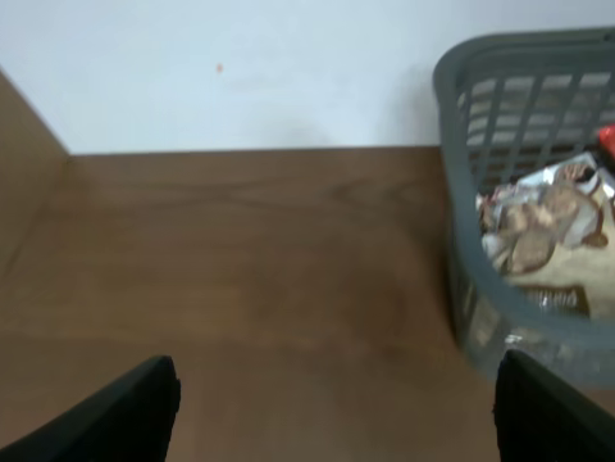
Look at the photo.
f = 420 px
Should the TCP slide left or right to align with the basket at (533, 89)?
right
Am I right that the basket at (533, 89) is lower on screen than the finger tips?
no
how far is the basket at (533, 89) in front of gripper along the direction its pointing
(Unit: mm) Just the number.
375
